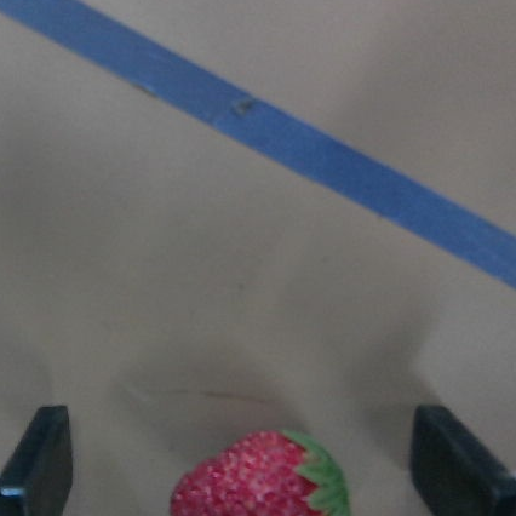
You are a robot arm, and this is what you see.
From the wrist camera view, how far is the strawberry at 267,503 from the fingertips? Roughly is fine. 4 centimeters.
